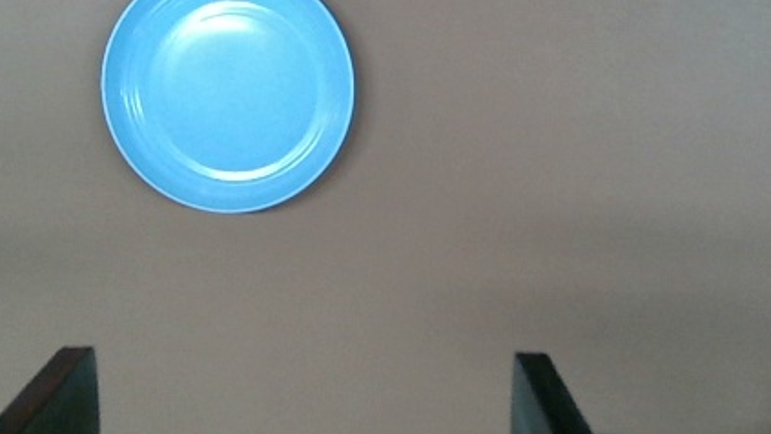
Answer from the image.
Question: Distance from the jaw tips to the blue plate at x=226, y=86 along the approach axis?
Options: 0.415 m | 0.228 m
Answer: 0.415 m

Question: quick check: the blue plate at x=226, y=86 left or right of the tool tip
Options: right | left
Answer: left

